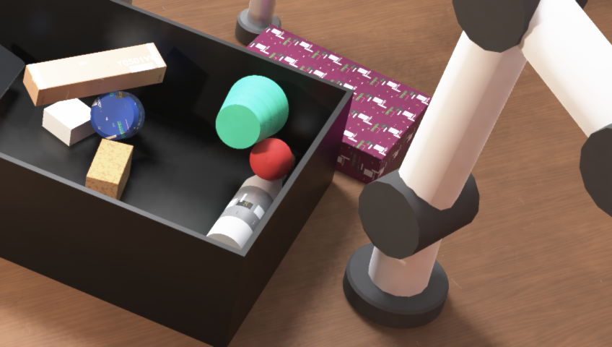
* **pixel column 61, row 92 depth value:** 2.38 m
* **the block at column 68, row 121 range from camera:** 2.49 m
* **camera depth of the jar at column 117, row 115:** 2.43 m
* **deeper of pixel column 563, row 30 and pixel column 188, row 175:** pixel column 188, row 175
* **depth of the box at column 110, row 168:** 2.39 m
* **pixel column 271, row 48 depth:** 2.67 m
